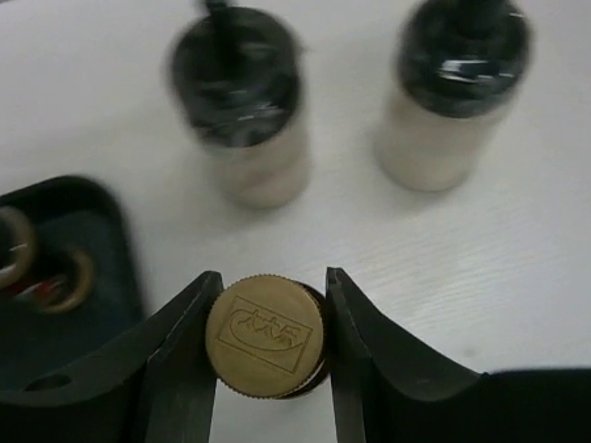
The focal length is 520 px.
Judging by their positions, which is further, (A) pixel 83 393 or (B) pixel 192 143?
(B) pixel 192 143

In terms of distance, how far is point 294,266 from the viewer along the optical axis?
311mm

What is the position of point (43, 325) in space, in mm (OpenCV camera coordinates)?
(-151, 62, 308)

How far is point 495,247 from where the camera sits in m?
0.306

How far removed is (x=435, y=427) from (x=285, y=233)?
27.3 cm

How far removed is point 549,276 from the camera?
0.299 meters

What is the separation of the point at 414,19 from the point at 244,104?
8.4 cm

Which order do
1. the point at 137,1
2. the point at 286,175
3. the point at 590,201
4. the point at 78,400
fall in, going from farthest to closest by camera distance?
the point at 137,1
the point at 590,201
the point at 286,175
the point at 78,400

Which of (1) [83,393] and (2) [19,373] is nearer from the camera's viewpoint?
(1) [83,393]

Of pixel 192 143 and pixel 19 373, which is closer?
pixel 19 373

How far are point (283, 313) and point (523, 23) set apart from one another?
179 millimetres

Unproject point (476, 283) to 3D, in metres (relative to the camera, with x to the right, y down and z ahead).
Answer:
(0.105, 0.036, 0.300)

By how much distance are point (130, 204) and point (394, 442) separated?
0.993ft

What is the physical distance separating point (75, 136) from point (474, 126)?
0.259 metres

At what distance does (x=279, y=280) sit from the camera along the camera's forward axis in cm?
12.0

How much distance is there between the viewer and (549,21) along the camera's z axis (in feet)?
1.167

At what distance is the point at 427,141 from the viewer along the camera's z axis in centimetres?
25.9

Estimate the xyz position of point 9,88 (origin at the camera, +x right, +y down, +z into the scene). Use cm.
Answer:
(-20.7, -9.6, 36.7)

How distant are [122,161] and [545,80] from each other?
0.286 metres

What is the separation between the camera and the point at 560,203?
12.31 inches

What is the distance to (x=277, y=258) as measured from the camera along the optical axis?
313mm

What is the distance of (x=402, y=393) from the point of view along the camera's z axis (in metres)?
0.061

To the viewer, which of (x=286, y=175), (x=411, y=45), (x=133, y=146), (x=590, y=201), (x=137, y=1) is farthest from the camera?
(x=137, y=1)
